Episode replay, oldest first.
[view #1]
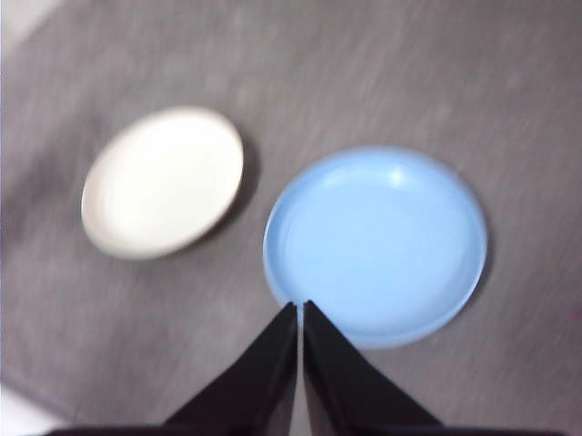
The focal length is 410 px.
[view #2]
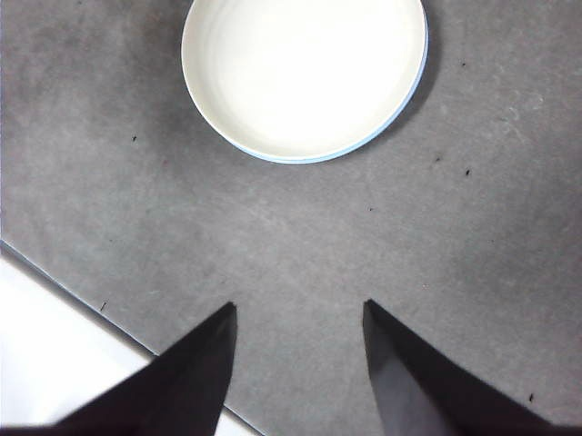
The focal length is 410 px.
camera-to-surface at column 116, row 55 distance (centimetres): 41.9
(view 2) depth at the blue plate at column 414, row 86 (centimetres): 31.4
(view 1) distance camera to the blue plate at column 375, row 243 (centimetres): 39.4
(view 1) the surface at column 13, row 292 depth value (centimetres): 47.5
